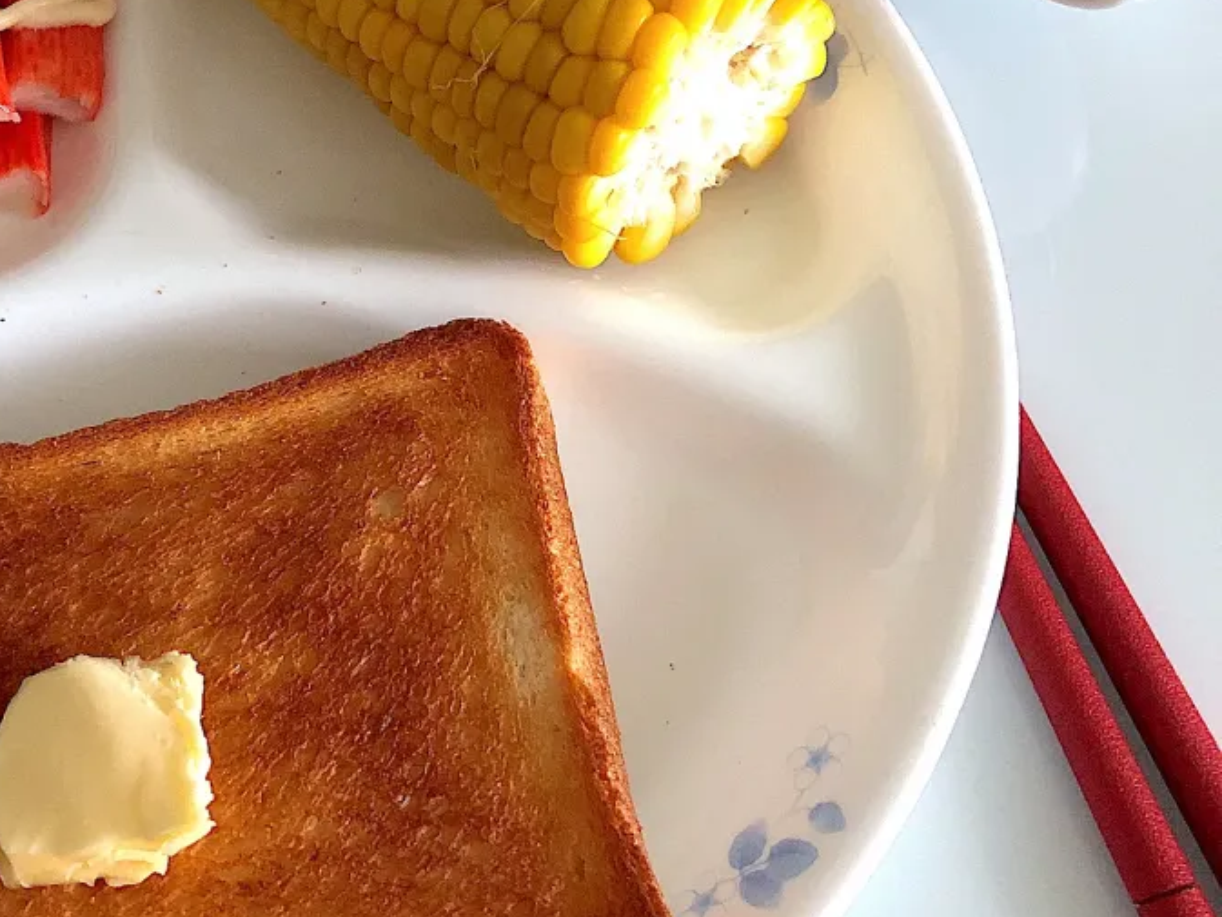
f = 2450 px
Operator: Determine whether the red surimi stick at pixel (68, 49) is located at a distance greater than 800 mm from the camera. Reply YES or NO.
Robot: NO
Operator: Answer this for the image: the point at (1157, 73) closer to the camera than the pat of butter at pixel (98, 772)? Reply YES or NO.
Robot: NO
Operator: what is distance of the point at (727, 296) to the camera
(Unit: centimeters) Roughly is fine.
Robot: Estimated at 38 cm.
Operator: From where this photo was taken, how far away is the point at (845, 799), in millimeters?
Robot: Somewhere near 339 mm.
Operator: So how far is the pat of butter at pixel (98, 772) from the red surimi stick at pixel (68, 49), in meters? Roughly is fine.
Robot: 0.12 m
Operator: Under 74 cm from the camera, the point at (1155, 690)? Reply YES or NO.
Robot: YES
